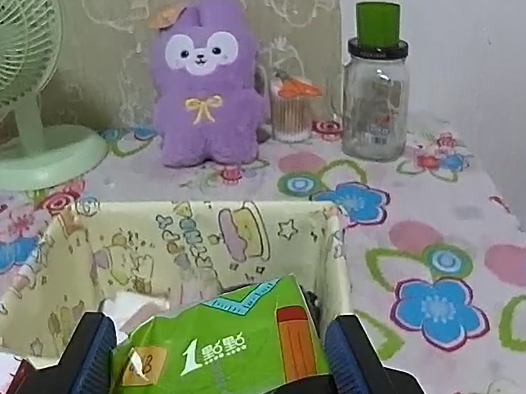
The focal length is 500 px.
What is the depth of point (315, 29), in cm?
65.4
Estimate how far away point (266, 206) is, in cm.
33.6
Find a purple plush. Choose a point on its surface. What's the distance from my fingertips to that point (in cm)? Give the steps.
Where the fingertips would meet: at (223, 337), depth ≈ 12.9 cm
Purple plush: at (207, 113), depth ≈ 58.4 cm
Forward = object depth − fingertip depth = 58.4 − 12.9 = 45.5 cm
Right of the fingertips ≈ -1.5 cm
Down from the fingertips ≈ -13.7 cm
Total distance = √(forward² + right² + down²) = √(45.5² + (-1.5)² + (-13.7)²) = 47.5 cm
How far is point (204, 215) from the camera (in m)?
0.344
